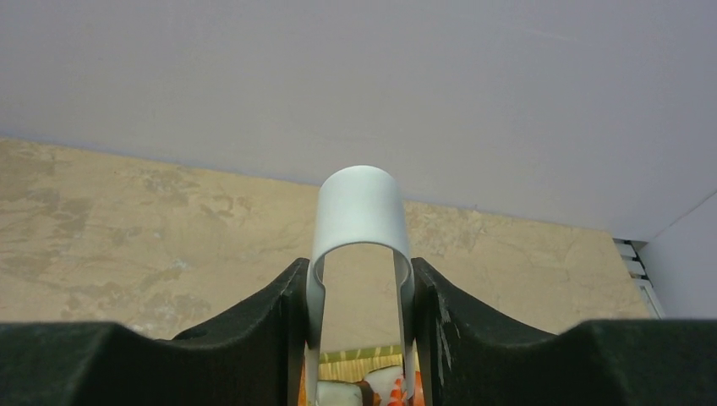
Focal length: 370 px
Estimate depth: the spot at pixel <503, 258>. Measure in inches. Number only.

18.0

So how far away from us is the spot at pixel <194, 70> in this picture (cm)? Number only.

37.5

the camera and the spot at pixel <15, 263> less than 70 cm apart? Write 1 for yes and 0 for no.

1

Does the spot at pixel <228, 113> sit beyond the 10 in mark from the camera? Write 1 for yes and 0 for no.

1

